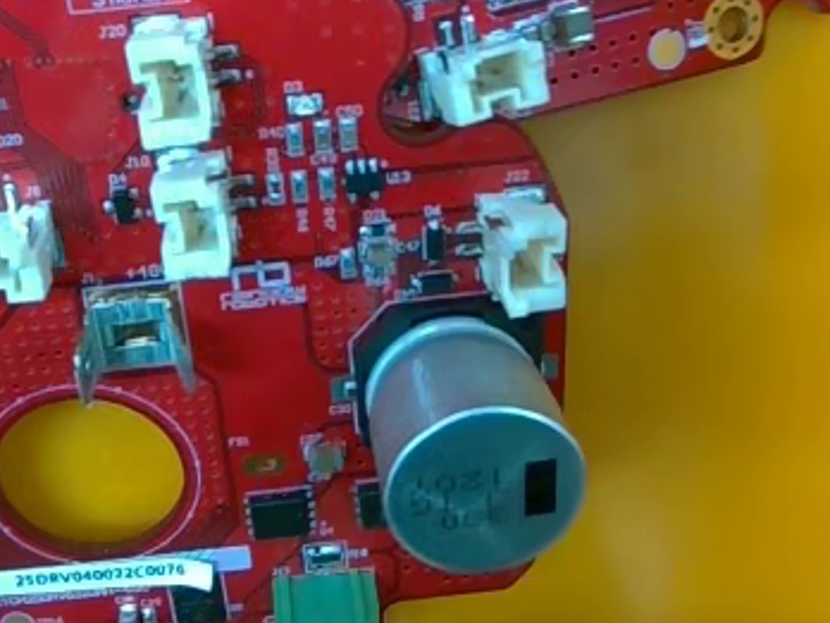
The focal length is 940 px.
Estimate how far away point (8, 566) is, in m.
0.097
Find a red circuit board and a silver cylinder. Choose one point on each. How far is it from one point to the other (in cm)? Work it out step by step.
Red circuit board: pixel (270, 356), depth ≈ 9.0 cm
Silver cylinder: pixel (463, 442), depth ≈ 7.7 cm
Gap across the image ≈ 1.7 cm
Depth gap = 9.0 - 7.7 = 1.3 cm
Total distance = sqrt(gap across the image^2 + depth gap^2) = sqrt(1.7^2 + 1.3^2) = 2.1 cm
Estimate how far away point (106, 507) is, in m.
0.098
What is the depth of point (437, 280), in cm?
8.8
